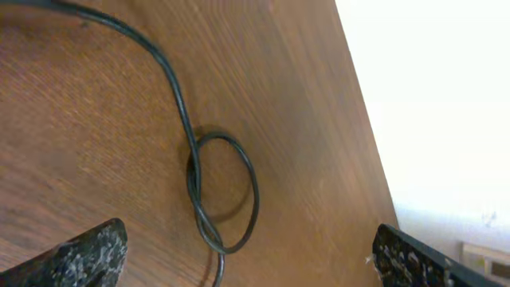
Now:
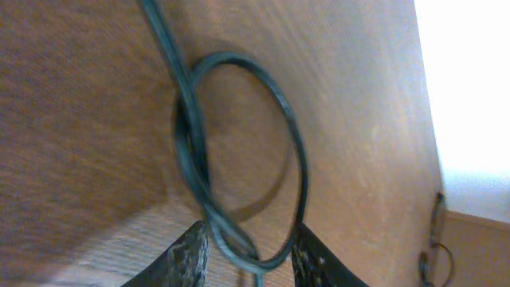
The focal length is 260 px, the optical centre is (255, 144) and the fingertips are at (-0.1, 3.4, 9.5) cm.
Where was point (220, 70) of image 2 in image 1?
[214, 140]
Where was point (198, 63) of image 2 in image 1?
[202, 138]
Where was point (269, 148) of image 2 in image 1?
[238, 184]
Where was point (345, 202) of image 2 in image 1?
[293, 229]
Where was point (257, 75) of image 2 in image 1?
[234, 144]
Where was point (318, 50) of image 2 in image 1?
[277, 131]
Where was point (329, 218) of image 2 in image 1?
[279, 238]
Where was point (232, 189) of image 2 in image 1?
[213, 203]
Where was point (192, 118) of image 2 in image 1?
[196, 164]
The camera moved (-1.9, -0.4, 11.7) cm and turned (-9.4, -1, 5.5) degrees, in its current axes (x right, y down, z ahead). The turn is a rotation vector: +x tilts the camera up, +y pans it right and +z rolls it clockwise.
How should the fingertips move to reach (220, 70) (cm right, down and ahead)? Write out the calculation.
Match in image 1: (214, 140)
Lens distortion: small
Corrected for the turn = (214, 140) rotated by (9.4, 1, -5.5) degrees = (216, 101)
Parallax in y = 101 - 70 = 31 px
Pixels from centre = 101 - 144 = -43 px
Depth = (focal length × move down - pixels from centre × move ahead) / parallax = (260 × (-0.4) - (-43) × 11.7) / 31 = (-104 - (-503.1)) / 31 = 399.1 / 31 = 12.9 cm
Right of the camera = (x - centre x) × depth / focal length = (220 - 255) × 12.9 / 260 = -1.7 cm
Down from the camera = (y - centre y) × depth / focal length = (70 - 144) × 12.9 / 260 = -3.7 cm
Offset = (right, down, depth) - fingertips = (-1.7, -3.7, 12.9) - (-0.1, 3.4, 9.5) = (-1.6, -7.1, 3.4) cm
Is that point where the fingertips would close? no
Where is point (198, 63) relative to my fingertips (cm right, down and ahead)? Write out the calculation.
Match in image 1: (202, 138)
Lens distortion: small
Corrected for the turn = (202, 138) rotated by (9.4, 1, -5.5) degrees = (204, 100)
Parallax in y = 100 - 63 = 37 px
Pixels from centre = 100 - 144 = -44 px
Depth = (focal length × move down - pixels from centre × move ahead) / parallax = (260 × (-0.4) - (-44) × 11.7) / 37 = (-104 - (-514.8)) / 37 = 410.8 / 37 = 11.1 cm
Right of the camera = (x - centre x) × depth / focal length = (198 - 255) × 11.1 / 260 = -2.4 cm
Down from the camera = (y - centre y) × depth / focal length = (63 - 144) × 11.1 / 260 = -3.5 cm
Offset = (right, down, depth) - fingertips = (-2.4, -3.5, 11.1) - (-0.1, 3.4, 9.5) = (-2.3, -6.9, 1.6) cm
Is that point where the fingertips would close? no
